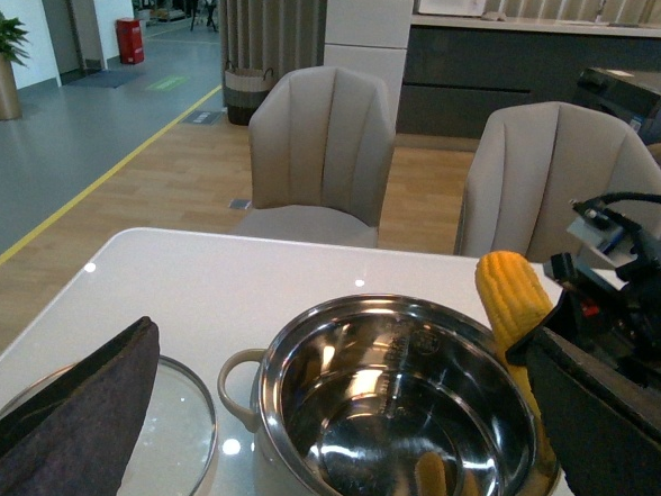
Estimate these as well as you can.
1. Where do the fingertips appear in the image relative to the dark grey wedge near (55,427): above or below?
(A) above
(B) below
A
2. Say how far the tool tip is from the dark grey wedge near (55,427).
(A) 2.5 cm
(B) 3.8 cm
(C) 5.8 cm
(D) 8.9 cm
C
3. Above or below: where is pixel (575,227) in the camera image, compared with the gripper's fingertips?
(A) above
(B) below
A
